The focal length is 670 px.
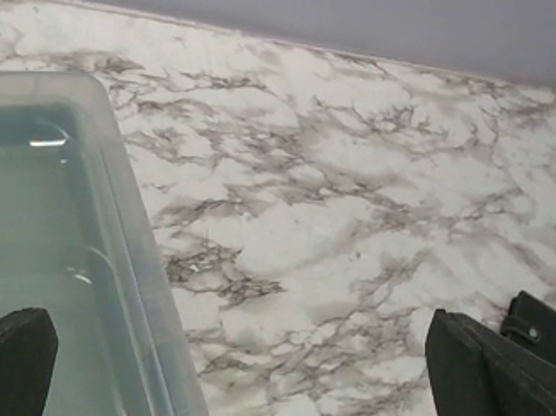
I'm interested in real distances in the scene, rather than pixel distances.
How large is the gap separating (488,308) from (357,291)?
0.559ft

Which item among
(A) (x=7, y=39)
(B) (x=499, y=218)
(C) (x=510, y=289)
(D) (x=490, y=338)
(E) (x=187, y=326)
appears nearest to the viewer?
(D) (x=490, y=338)

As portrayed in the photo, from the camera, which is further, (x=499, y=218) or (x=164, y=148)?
(x=499, y=218)

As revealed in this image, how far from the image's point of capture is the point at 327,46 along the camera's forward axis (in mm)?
861

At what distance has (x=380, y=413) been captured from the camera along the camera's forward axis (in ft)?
2.022

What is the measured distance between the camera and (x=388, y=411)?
2.041 ft

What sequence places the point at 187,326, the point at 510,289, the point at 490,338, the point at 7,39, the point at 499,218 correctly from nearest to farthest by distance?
the point at 490,338
the point at 187,326
the point at 7,39
the point at 510,289
the point at 499,218

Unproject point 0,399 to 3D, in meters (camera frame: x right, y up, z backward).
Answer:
(-0.051, -0.035, -0.119)

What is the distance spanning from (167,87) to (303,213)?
19.5cm

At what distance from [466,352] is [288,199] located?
1.895 ft

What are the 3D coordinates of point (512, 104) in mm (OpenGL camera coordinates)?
(339, 149, -975)

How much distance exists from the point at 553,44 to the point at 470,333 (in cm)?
93.4

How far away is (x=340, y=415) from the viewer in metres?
0.598

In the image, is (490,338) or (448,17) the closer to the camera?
(490,338)

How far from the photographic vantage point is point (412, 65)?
0.919m

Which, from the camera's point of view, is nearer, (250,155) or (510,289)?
(250,155)

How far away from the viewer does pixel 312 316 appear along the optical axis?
0.639 meters

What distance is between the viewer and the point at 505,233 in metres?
0.825

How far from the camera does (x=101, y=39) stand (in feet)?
2.308

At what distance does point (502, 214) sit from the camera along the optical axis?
839 millimetres

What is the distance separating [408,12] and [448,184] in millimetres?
218

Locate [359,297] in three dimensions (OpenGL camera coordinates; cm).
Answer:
(8.3, -9.2, -67.6)

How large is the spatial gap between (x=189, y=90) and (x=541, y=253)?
1.564 feet
